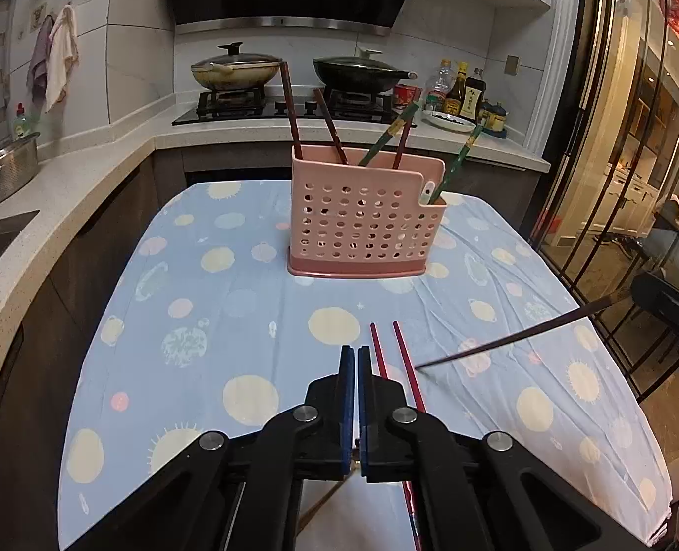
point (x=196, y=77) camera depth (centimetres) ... 76.1
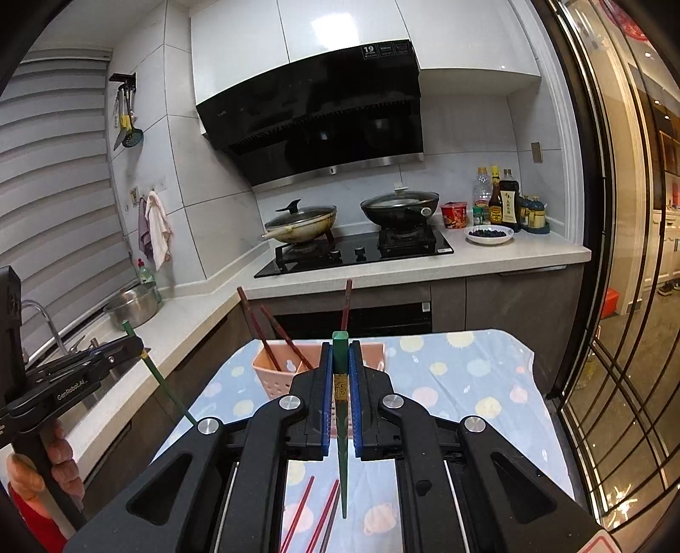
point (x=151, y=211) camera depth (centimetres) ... 81.1
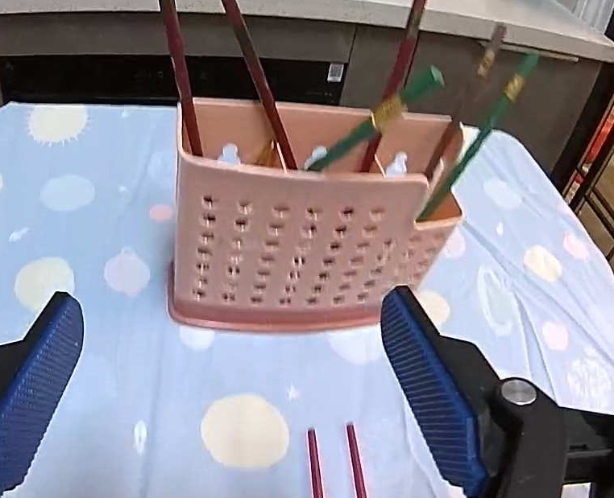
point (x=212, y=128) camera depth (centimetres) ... 28.6
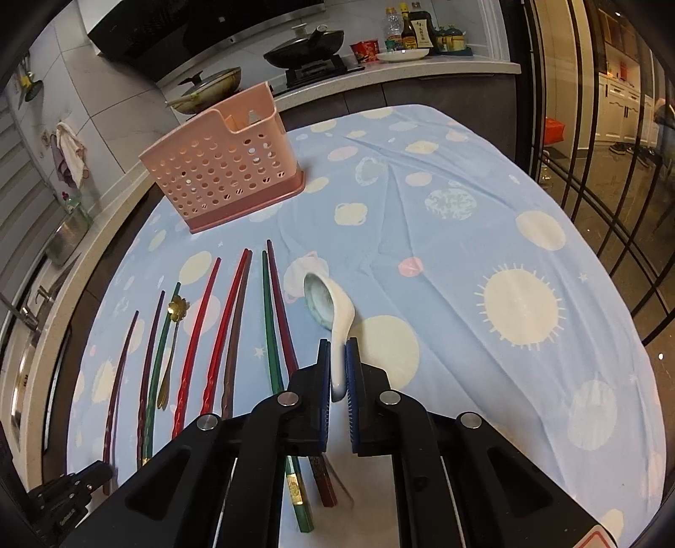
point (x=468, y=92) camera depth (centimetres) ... 60.4
